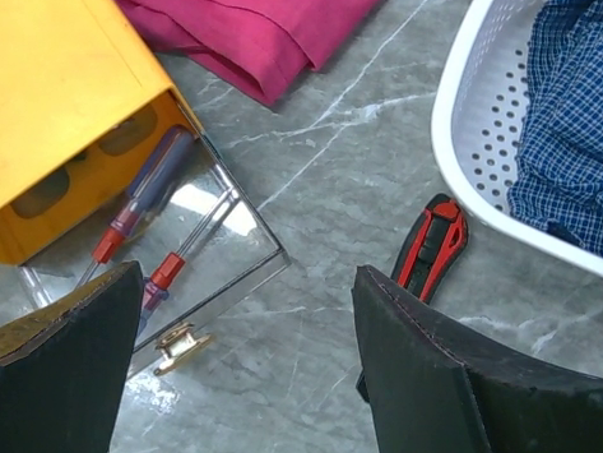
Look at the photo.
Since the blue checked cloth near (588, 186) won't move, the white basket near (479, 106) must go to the right in the image to meet it.
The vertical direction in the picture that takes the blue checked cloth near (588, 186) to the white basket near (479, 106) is up.
